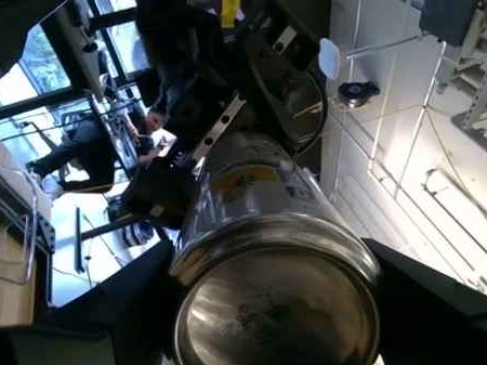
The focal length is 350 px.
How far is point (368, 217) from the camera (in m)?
4.272
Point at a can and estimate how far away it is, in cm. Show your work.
Pixel: (275, 269)
Edge pixels: (174, 261), (374, 261)
Span in the image = 374 − 174 = 200 px
Actual span ≈ 4.4 cm
Distance = focal length × actual span / span in the image = 350 × 4.4 / 200 = 7.7 cm
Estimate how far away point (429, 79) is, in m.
2.907
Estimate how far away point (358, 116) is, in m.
3.999
